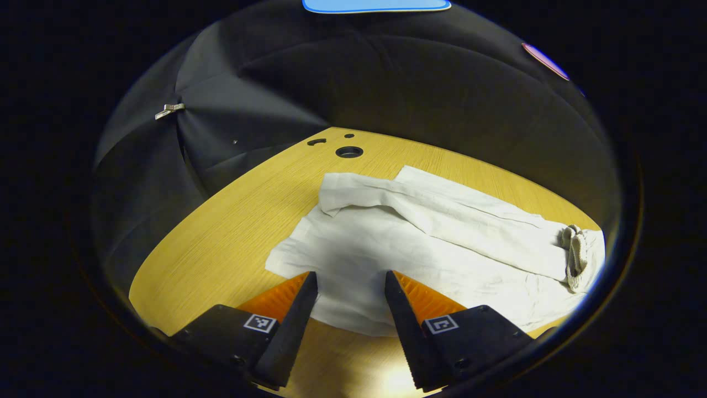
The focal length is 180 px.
1. From the camera's point of view, how much farther is the surface at (464, 212) than the surface at (391, 330)?
75 mm farther.
2. distance the white trousers at (420, 244) and the surface at (399, 104)
Around 307 mm.
3. please estimate depth for the surface at (439, 264)
It's 147 mm away.
4. Checking: how far is the surface at (399, 104) from my camera right now?
It's roughly 300 mm from the lens.
5. camera to the surface at (404, 271) longer than camera to the wooden tabletop at (220, 232)?
No
6. From the camera's point of view, is the white trousers at (420, 244) more than 200 mm away?
No
